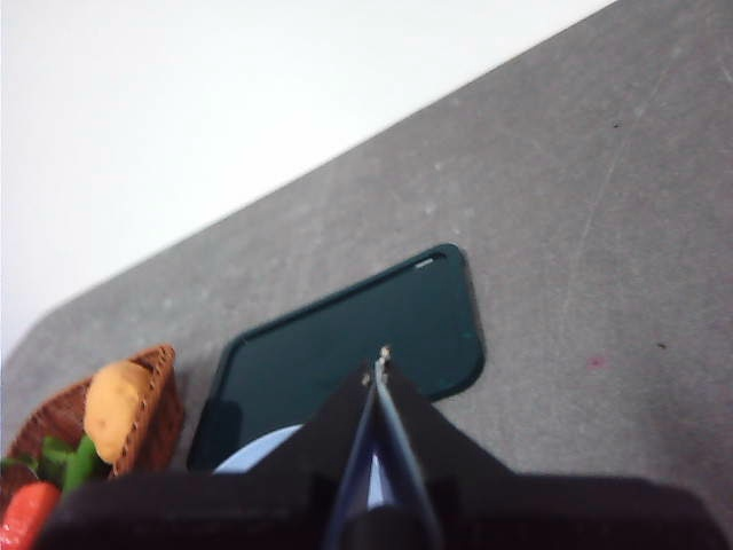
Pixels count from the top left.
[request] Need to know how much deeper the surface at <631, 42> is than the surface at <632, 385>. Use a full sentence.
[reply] Behind the surface at <632, 385>, at a greater camera distance, sits the surface at <631, 42>, by 10.6 inches.
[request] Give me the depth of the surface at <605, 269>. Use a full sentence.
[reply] The camera sees the surface at <605, 269> at a depth of 14.2 inches.
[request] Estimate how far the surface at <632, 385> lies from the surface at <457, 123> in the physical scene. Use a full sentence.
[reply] Going straight from the surface at <457, 123> to the surface at <632, 385> covers 17.3 inches.
